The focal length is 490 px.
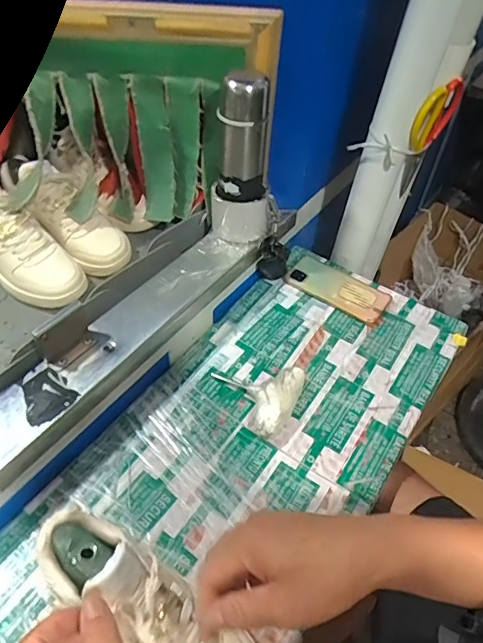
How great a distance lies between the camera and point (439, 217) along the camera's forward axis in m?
1.43

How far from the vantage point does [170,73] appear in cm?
68.4

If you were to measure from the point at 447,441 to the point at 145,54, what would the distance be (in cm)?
127.1

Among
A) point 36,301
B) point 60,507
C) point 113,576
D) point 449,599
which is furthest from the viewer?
point 36,301

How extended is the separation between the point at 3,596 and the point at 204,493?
223 millimetres

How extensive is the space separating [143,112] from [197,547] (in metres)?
0.58

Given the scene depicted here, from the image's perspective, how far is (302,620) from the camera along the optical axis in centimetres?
32.4

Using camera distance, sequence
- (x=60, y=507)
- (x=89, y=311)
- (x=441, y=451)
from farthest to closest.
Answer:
(x=441, y=451) → (x=89, y=311) → (x=60, y=507)

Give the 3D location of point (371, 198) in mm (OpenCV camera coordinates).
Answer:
(213, -202, 793)

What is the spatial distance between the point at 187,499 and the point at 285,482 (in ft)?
0.38

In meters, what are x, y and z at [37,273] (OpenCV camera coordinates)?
(-0.285, -0.067, 0.678)

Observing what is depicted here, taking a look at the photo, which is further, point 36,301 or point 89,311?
point 36,301

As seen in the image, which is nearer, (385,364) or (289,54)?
(385,364)

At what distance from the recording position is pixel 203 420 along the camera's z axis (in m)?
0.63

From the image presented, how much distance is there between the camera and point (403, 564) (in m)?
0.32

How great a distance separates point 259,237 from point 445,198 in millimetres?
1937

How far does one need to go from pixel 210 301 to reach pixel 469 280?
105.2cm

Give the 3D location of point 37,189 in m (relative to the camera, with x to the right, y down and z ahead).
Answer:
(-0.298, -0.193, 0.710)

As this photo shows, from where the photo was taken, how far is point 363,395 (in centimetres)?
66.5

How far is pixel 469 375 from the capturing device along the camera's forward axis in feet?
4.84

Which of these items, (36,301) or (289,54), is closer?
(36,301)

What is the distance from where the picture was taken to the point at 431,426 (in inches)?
56.94

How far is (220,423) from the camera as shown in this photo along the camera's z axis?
627 millimetres
